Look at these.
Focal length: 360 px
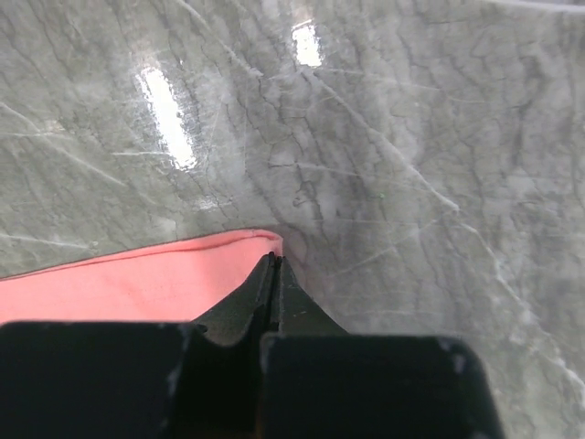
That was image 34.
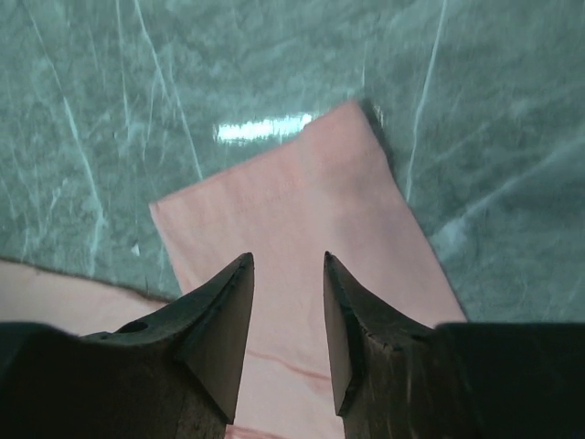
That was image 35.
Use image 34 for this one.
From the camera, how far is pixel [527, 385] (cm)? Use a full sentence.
The distance from the camera to pixel [527, 385] is 19.5 cm.
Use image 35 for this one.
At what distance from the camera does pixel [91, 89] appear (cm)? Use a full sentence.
Pixel [91, 89] lies at roughly 25.8 cm from the camera.
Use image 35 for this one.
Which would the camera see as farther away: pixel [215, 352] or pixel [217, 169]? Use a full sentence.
Of pixel [215, 352] and pixel [217, 169], the more remote from the camera is pixel [217, 169].
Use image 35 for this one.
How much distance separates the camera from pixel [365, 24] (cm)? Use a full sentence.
Seen from the camera, pixel [365, 24] lies at a depth of 17.6 cm.
